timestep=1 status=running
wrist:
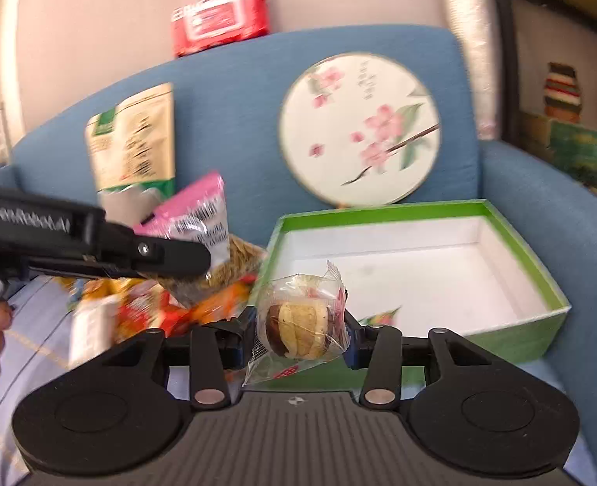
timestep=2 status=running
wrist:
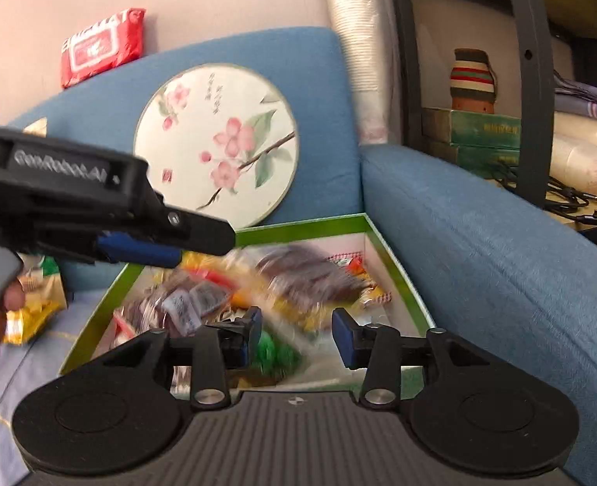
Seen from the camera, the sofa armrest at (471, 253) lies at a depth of 15.0 centimeters.
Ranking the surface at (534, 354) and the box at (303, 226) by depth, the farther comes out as the box at (303, 226).
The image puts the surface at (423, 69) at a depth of 37.8 centimeters.
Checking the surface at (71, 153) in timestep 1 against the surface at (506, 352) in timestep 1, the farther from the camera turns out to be the surface at (71, 153) in timestep 1.
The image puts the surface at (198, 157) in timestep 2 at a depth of 31.2 centimeters.
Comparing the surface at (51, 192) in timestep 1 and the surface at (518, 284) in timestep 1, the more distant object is the surface at (51, 192) in timestep 1.
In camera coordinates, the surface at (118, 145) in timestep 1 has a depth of 37.0 centimeters.
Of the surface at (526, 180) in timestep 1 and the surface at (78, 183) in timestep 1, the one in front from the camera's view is the surface at (526, 180) in timestep 1.
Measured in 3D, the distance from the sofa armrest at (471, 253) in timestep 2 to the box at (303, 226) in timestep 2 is 20.1 centimeters.
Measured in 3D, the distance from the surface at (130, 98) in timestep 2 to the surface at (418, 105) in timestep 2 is 43.5 centimeters.
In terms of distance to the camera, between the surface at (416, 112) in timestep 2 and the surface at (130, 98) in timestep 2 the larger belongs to the surface at (416, 112) in timestep 2.
